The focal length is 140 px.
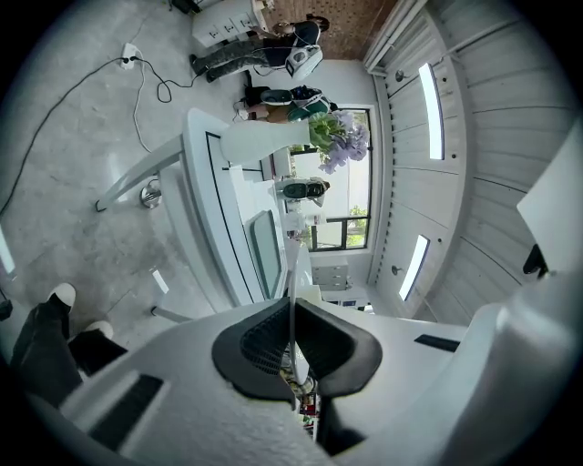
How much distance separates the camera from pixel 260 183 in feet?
1.832

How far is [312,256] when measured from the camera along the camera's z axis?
3706 mm

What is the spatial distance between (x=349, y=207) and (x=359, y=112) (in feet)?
7.827

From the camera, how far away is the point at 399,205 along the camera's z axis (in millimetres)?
2459

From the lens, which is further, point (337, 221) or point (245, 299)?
point (337, 221)

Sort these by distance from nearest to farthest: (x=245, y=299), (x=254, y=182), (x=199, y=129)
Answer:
(x=199, y=129), (x=245, y=299), (x=254, y=182)

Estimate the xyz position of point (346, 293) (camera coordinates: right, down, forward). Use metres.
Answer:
(1.788, 2.084, 4.044)

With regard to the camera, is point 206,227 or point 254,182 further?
point 254,182

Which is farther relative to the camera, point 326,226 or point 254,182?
point 326,226

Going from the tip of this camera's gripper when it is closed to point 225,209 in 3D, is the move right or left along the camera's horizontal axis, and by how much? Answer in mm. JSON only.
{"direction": "left", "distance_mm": 162}

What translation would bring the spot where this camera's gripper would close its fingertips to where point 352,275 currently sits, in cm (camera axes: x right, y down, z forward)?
(179.1, 131.1, 366.2)

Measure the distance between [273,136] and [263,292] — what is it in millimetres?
496

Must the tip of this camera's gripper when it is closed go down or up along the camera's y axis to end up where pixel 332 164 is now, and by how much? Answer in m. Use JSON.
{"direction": "up", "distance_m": 0.205}

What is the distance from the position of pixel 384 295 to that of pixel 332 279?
1611 mm

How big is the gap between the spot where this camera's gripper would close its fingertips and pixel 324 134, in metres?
0.284

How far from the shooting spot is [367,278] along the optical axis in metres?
3.783

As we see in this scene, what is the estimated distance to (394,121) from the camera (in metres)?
1.991

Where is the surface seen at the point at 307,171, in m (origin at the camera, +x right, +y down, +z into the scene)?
(0.382, -1.399, 3.140)

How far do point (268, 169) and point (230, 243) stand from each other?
38.9cm

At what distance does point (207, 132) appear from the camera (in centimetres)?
22.3

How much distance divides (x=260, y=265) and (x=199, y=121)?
43.3 centimetres

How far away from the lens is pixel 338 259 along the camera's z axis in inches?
131.97

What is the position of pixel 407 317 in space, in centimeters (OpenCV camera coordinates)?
(238.6, 180.8, 202.3)

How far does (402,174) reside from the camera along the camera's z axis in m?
2.219

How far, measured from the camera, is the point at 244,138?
0.258 metres

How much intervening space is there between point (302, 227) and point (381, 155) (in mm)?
2423

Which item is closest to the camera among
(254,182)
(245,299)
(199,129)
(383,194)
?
(199,129)
